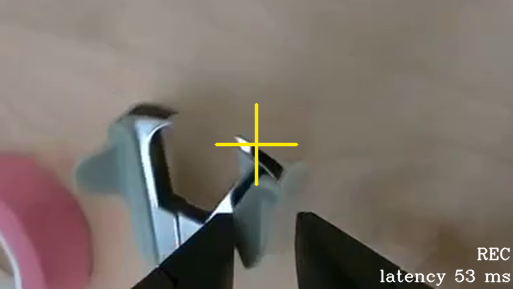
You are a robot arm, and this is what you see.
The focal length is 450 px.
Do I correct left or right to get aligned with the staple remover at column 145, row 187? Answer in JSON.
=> {"estimate": "left"}
